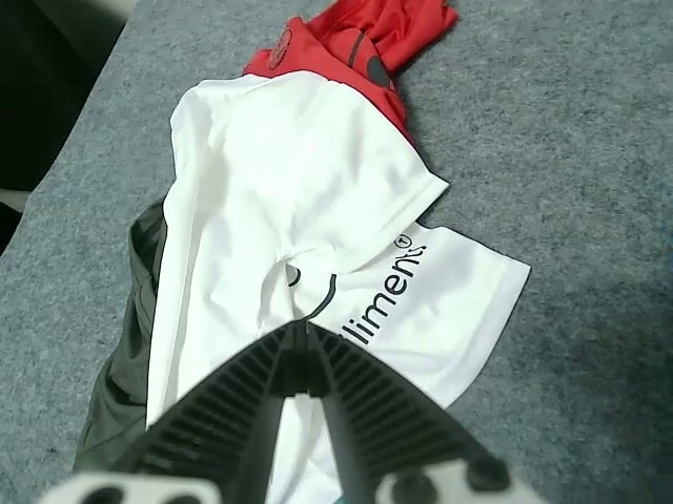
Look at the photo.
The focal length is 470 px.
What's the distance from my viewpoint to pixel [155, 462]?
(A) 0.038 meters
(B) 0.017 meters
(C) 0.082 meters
(C)
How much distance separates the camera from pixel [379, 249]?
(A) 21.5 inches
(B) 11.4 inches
(B)
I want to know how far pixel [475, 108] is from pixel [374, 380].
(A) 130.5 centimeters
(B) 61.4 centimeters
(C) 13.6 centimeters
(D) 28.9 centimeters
(D)
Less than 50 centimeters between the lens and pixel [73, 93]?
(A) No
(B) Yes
(A)
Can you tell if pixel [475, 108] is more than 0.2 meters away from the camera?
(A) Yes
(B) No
(A)
